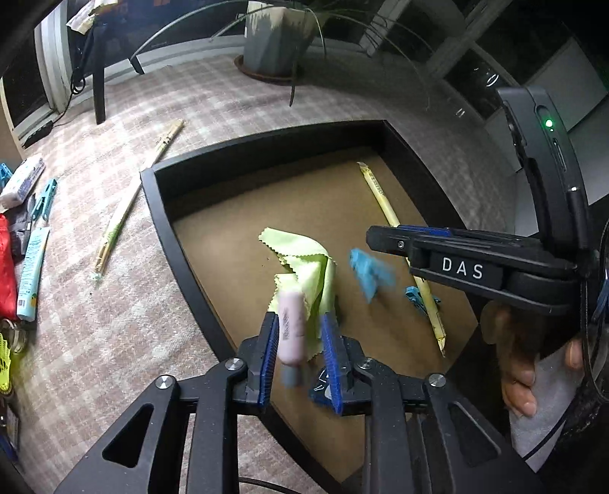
depth reading for the surface at (123, 338) (metres) = 0.143
range to the black tray at (164, 212) (metres) = 0.145
camera-to-surface at (249, 147) distance (metres) = 0.201
the surface at (103, 233) depth estimate (metres) = 0.162
depth reading for the surface at (373, 328) (metres) = 0.216
est. distance the surface at (249, 147) to the black tray at (164, 212) (metres) = 0.104
range the surface at (199, 311) to the surface at (193, 143) (metres) = 0.198
estimated depth of the surface at (199, 311) (metres) = 0.133
